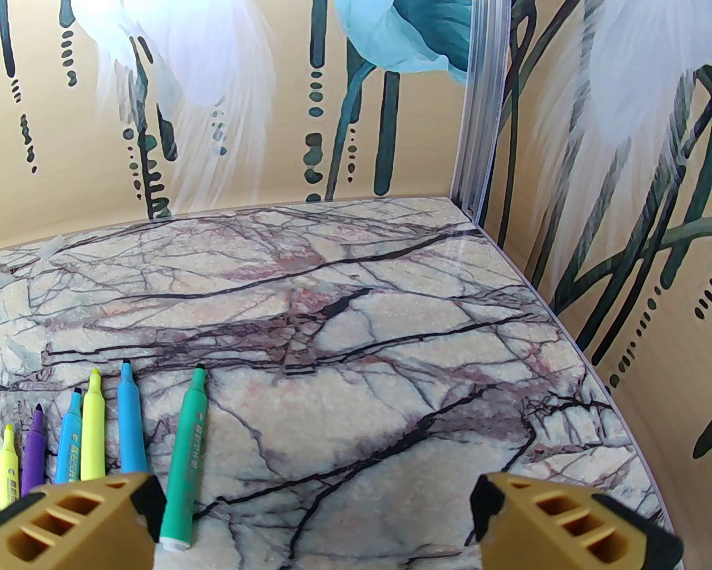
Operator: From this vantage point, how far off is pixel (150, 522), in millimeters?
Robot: I'd estimate 76 millimeters.
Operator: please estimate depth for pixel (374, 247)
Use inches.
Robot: I'd estimate 13.7 inches.
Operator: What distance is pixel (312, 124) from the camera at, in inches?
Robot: Pixel (312, 124) sits about 15.7 inches away.
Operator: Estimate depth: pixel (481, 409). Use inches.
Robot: I'd say 8.3 inches.
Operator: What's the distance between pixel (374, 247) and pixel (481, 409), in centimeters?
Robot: Estimated: 18.7 centimeters.
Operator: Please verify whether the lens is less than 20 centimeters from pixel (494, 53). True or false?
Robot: false
